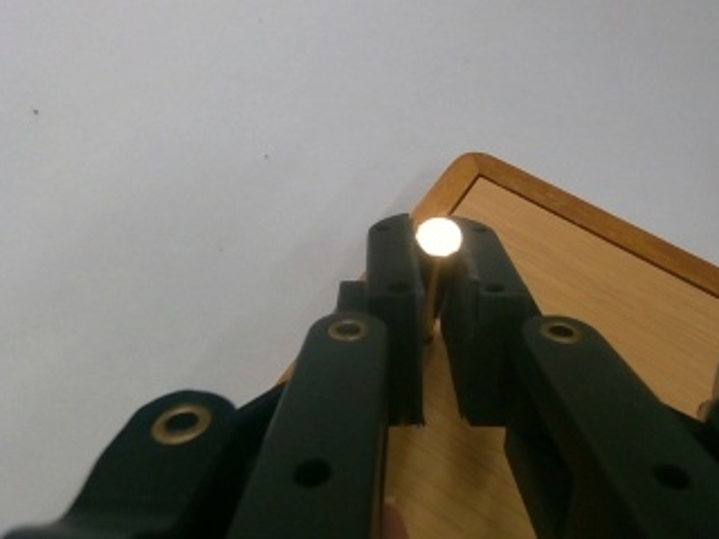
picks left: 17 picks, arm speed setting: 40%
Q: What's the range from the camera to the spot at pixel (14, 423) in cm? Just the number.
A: 12.2
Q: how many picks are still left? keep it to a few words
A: 17 picks
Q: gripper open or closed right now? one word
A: Closed
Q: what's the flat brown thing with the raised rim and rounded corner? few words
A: A wooden tray or board
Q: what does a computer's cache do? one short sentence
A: It keeps recently or often used data close by so it can be accessed faster.
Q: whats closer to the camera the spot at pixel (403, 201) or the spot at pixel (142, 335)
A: spot at pixel (142, 335)
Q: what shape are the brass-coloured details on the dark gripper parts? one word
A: Rings
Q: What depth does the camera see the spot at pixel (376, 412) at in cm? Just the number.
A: 6.0
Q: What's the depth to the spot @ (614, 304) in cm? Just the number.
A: 13.0
